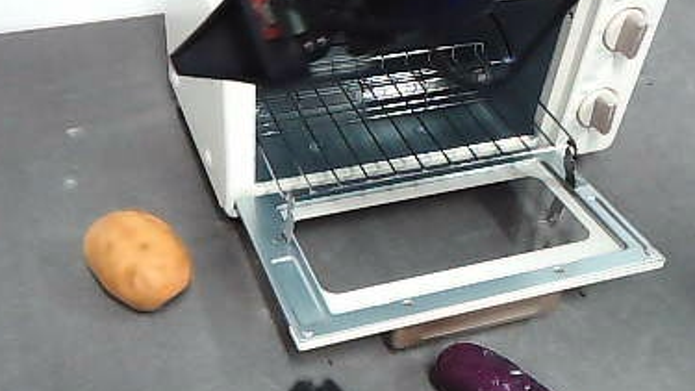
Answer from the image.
**How about the potato at column 138, row 256, does it exceed 10 cm across? True or false?**
false

